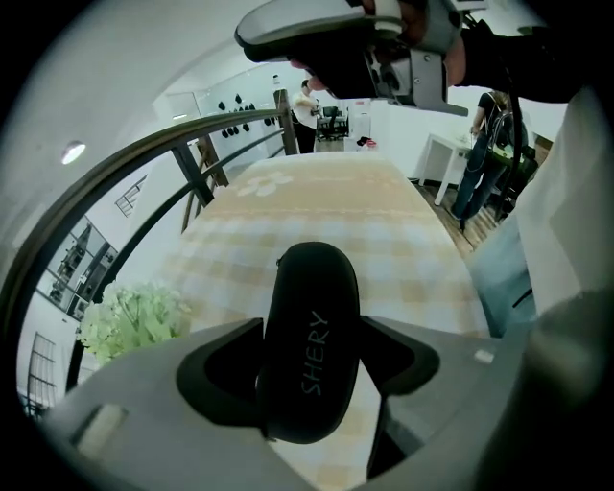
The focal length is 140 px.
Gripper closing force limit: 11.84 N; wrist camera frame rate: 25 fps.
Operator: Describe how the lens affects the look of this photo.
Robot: The wide fisheye lens bends straight lines and leaves dark, rounded corners.
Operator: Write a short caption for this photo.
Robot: Gripper view over a checked tablecloth
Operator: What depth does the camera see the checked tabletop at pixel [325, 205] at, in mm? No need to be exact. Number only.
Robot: 292
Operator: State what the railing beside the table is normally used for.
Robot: A railing is normally used to keep people from falling over an edge.
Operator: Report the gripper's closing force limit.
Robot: The gripper's closing force limit is 11.84 N.
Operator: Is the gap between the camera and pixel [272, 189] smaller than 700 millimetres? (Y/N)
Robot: Y
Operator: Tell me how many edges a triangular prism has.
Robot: A triangular prism has nine edges.
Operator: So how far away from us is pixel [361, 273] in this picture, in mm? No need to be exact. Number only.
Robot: 180
